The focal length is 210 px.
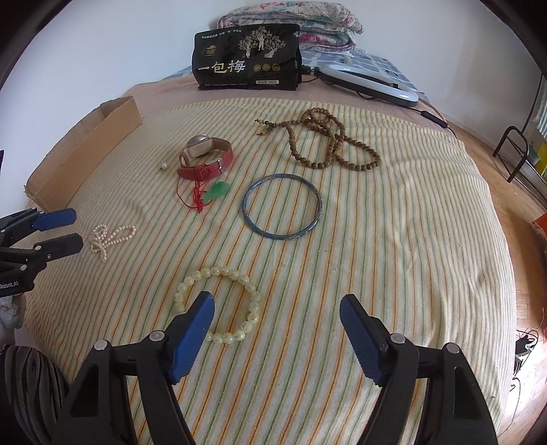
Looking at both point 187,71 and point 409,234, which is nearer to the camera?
point 409,234

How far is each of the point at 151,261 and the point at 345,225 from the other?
0.170 metres

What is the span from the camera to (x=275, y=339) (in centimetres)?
12.7

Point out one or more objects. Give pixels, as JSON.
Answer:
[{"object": "wooden floor", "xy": [500, 193]}, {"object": "blue bangle", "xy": [282, 211]}, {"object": "red-strap watch", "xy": [207, 160]}, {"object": "ring light", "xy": [369, 84]}, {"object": "pale bead bracelet", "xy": [218, 304]}]

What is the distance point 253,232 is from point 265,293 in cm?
5.1

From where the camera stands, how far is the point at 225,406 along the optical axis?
4.05 inches

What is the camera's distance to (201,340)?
85 mm

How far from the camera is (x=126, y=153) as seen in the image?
0.253 m

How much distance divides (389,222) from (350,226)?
0.137ft

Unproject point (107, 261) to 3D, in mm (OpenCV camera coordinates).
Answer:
(-166, 23, 159)

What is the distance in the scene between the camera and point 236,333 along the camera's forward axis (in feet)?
0.413

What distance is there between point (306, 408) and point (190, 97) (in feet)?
1.732

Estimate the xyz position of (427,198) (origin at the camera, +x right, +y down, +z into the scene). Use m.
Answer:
(0.168, -0.043, 0.185)

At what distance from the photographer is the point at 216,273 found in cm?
14.9

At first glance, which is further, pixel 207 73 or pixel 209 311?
pixel 207 73

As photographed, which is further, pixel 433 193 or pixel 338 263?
pixel 433 193

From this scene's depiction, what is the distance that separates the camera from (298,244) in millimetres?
164

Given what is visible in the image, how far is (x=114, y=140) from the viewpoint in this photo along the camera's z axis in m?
0.261
